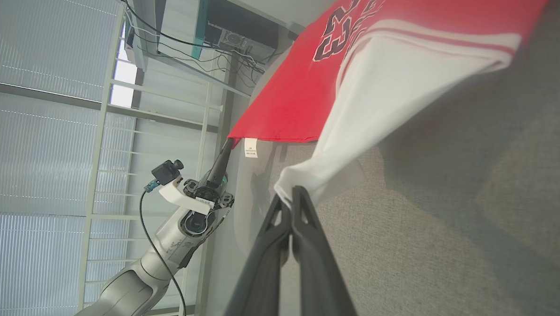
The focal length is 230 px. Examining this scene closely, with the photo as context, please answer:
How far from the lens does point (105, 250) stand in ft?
5.573

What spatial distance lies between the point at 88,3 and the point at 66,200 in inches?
52.53

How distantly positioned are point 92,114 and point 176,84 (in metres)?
0.588

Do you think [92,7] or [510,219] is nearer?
[510,219]

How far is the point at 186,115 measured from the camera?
178.3 cm

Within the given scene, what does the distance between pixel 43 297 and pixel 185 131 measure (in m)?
1.503

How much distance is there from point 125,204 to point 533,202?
2.064 m

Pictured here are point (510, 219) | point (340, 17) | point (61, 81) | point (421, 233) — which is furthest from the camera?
point (61, 81)

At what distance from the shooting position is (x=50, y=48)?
144.9 cm

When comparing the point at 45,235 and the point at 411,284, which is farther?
the point at 45,235

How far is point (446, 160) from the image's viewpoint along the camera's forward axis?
0.528 ft

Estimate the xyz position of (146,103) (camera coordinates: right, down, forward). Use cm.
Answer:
(-95.8, -39.1, 168.4)

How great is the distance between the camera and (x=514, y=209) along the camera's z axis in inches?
4.89

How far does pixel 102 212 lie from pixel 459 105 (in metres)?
2.094

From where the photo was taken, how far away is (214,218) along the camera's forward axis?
0.415 metres

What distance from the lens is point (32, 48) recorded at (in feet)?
4.639

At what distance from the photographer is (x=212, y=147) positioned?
73.35 inches

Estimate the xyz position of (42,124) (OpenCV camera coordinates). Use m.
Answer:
(-1.544, -0.217, 1.489)

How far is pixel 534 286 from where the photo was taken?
0.113 meters

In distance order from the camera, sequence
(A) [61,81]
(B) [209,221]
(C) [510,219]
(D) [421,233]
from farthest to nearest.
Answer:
1. (A) [61,81]
2. (B) [209,221]
3. (D) [421,233]
4. (C) [510,219]

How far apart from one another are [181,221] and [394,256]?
0.333 meters

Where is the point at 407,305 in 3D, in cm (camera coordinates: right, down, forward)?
(9.9, 11.4, 17.4)

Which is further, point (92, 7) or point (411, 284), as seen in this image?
point (92, 7)
